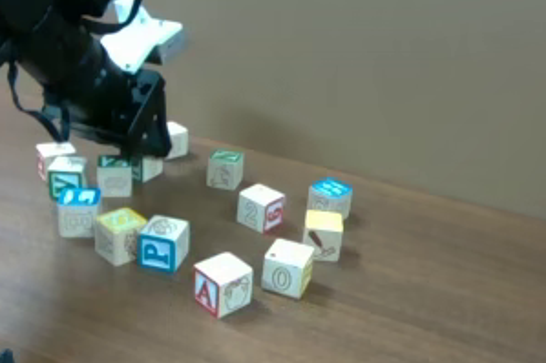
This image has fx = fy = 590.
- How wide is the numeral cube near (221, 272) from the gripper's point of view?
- 3.7 cm
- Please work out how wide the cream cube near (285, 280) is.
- 3.5 cm
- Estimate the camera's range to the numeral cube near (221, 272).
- 40.1 cm
